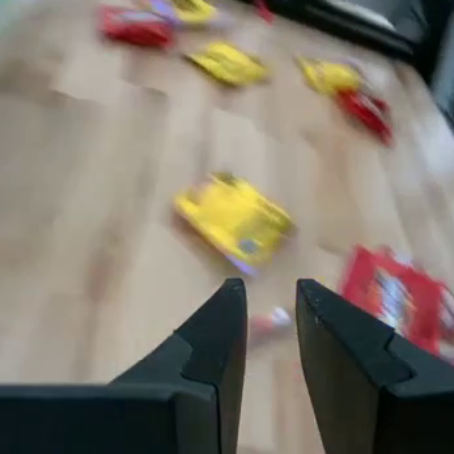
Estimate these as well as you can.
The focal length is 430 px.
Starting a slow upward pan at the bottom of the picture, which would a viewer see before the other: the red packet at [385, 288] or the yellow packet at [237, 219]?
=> The red packet.
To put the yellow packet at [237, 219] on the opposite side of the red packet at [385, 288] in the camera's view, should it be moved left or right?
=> Right.
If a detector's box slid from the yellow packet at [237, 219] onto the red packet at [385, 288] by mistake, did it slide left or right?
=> Right.
